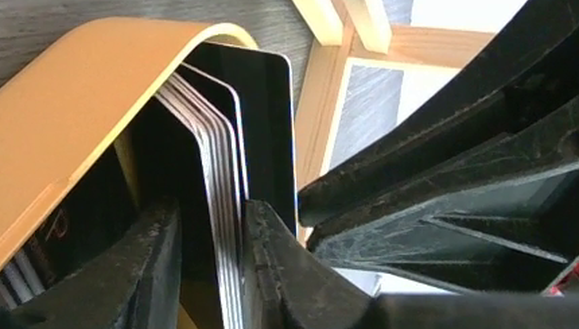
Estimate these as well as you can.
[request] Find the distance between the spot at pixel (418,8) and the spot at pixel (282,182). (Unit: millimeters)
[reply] 554 millimeters
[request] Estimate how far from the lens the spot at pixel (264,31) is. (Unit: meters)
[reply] 0.278 meters
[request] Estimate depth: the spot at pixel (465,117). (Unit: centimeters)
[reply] 18.4 centimeters
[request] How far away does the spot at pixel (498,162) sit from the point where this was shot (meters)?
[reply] 0.169 meters
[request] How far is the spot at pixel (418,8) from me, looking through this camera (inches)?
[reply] 26.3 inches
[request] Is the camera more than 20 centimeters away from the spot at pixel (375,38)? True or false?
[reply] true
